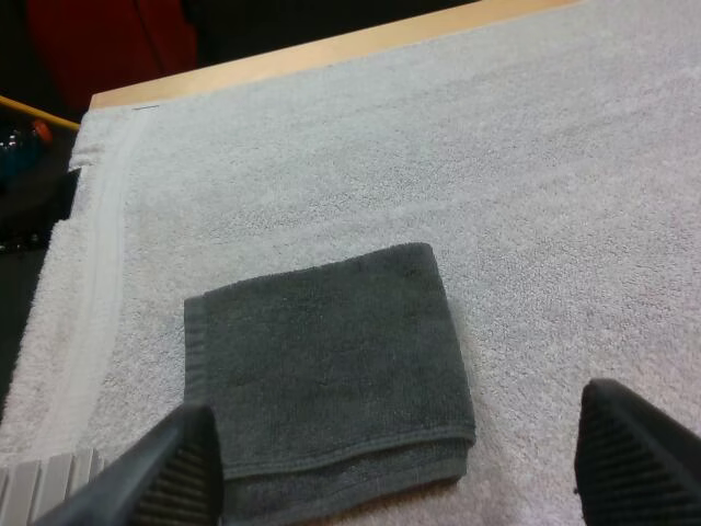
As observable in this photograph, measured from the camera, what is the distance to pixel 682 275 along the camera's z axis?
1.080ft

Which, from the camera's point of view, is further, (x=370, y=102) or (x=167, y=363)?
(x=370, y=102)

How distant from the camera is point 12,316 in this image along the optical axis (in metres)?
0.381

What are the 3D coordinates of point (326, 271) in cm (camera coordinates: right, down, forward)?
(-1.9, -0.2, 33.9)

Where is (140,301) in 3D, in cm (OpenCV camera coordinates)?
(-12.4, 1.5, 37.1)

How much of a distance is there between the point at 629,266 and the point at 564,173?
7.5 centimetres

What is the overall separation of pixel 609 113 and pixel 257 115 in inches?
9.10

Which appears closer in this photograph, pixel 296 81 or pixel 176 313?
pixel 176 313

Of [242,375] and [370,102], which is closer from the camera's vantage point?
[242,375]

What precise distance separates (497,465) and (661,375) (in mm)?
85

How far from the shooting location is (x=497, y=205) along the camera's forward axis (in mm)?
377

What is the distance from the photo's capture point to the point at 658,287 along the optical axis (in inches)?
12.85

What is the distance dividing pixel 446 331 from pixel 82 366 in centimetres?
18.8

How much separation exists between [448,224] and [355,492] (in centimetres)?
16.2

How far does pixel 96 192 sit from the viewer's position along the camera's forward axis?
0.440 meters

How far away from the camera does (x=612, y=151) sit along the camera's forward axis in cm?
39.2

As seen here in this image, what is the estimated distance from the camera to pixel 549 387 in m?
0.299

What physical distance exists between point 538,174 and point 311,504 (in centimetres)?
22.7

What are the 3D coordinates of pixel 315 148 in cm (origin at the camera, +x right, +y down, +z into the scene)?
(-3.2, -8.2, 43.4)

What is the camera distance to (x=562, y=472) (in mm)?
274

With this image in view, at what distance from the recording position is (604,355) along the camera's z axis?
306 millimetres
